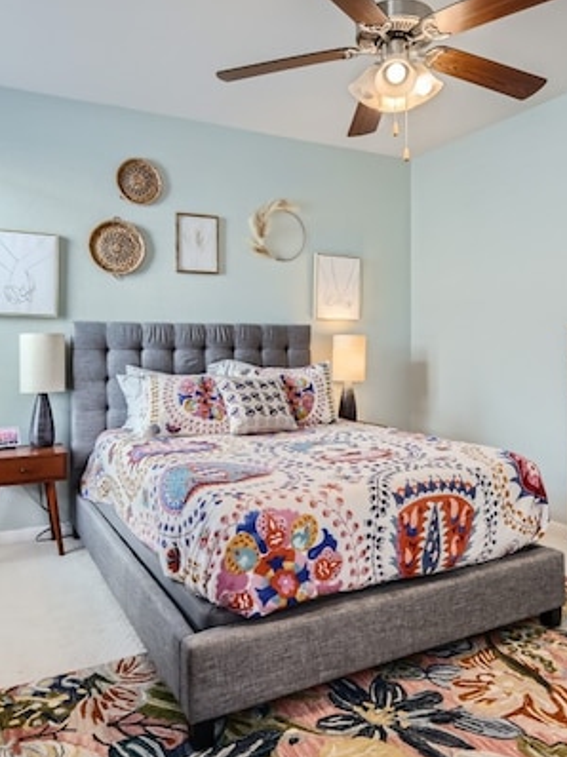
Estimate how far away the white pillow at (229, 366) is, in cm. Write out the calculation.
Opposite edges: (206, 367), (258, 367)
Real size ≈ 34.1 cm
Apparent size = 258 − 206 = 52 px
Focal length ≈ 600 px
Depth = focal length × real size ÷ apparent size = 600 × 34.1 ÷ 52 = 393.5 cm
